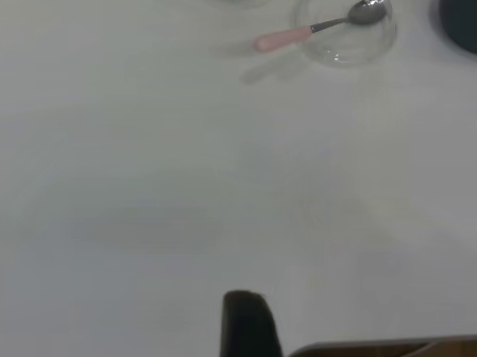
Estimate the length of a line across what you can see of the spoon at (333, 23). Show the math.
True size: about 12.0 cm
Opposite edges: (256, 49), (385, 6)
Size in pixels = sqrt((385 - 256)^2 + (49 - 6)^2) = 136 px
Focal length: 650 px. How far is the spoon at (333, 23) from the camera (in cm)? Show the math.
Distance from the camera = focal length * true size / size in pixels = 650 * 12.0 / 136 = 57.4 cm
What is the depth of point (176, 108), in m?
0.55
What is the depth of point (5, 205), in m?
0.51
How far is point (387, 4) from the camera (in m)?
0.58
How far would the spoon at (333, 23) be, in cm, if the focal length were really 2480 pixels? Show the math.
Distance from the camera = focal length * true size / size in pixels = 2480 * 12.0 / 136 = 218.8 cm
